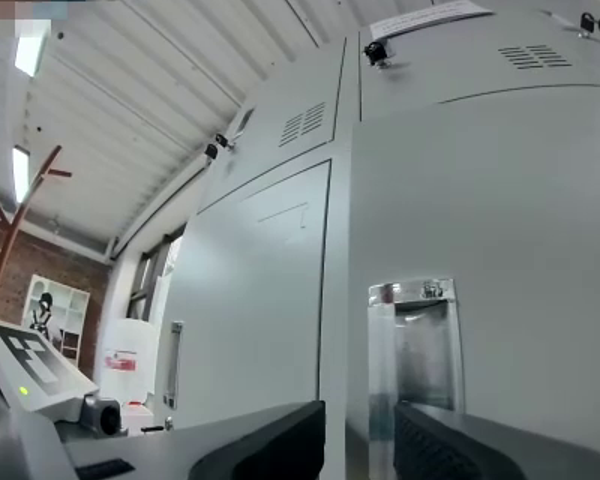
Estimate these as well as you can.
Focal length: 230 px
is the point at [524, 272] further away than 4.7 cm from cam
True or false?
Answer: true
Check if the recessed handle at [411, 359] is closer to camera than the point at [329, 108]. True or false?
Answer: true
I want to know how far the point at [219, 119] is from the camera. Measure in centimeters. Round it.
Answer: Roughly 189 cm from the viewpoint.
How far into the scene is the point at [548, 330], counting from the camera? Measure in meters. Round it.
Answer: Depth: 0.06 m.
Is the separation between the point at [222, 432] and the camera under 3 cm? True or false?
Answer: false
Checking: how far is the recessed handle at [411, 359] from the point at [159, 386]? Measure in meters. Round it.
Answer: Around 0.33 m.
